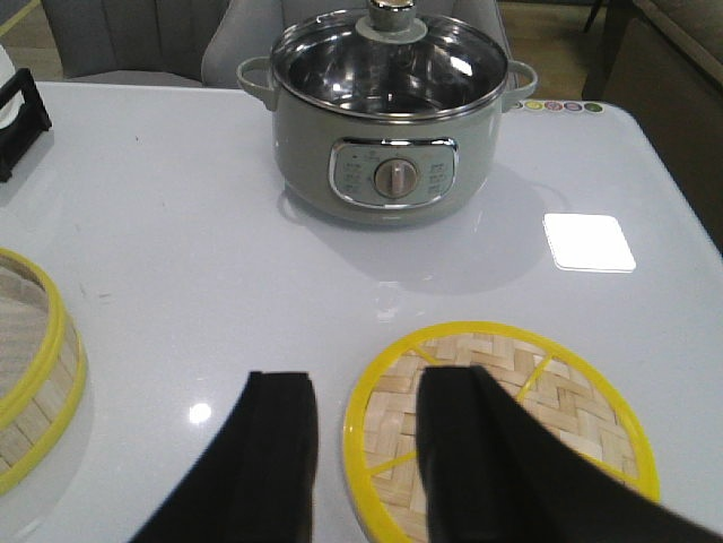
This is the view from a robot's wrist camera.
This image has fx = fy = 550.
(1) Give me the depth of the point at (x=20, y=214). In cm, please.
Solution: 58.6 centimeters from the camera.
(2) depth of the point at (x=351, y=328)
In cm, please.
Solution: It's roughly 49.4 centimeters from the lens.
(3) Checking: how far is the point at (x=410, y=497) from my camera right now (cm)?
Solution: The point at (x=410, y=497) sits about 36.6 centimeters away.
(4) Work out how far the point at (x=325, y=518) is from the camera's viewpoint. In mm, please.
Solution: 379 millimeters.
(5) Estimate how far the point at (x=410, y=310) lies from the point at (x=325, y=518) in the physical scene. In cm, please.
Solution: Around 19.7 centimeters, point to point.
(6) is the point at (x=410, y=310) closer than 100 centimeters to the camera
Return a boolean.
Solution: True
